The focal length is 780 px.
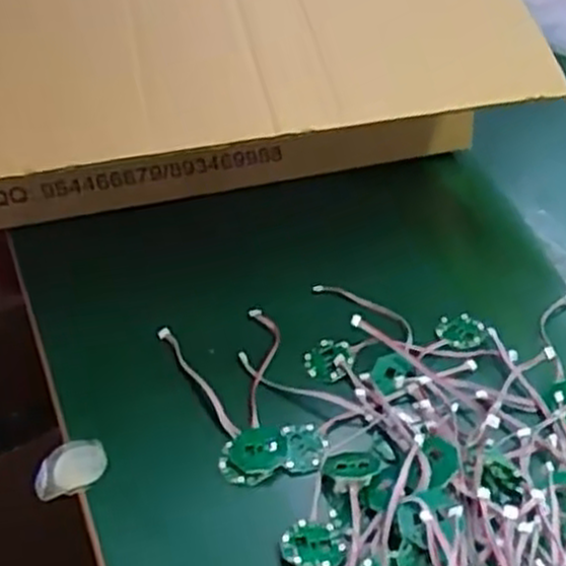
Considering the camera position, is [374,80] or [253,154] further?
[253,154]

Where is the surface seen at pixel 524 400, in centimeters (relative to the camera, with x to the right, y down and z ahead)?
(15.7, 7.6, 49.9)

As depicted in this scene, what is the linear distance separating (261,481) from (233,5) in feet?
1.23

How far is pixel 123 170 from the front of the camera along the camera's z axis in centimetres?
68.0

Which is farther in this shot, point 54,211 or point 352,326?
point 54,211

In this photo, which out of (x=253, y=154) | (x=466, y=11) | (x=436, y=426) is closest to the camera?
(x=436, y=426)

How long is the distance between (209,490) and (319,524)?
7.3 centimetres

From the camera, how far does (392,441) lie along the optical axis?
491 mm

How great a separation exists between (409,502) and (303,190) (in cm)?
37.9

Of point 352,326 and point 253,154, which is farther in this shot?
point 253,154

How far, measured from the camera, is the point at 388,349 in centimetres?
53.5

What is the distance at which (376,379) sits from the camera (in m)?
0.53

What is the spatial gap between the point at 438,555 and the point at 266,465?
120mm

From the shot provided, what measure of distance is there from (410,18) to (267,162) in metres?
0.21

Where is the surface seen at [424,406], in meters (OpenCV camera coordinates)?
(0.089, 0.077, 0.486)

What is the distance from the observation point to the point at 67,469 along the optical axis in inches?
19.30

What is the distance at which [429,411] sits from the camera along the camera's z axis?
48.6 cm

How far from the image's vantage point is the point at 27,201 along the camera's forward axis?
2.265 ft

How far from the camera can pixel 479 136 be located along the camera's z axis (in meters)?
0.75

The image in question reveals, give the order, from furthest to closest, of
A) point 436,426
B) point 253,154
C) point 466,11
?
point 253,154
point 466,11
point 436,426

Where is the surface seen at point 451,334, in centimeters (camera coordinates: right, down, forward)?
(12.1, 3.7, 55.1)

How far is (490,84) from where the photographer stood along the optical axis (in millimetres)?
515

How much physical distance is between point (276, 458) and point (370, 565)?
9.3 cm
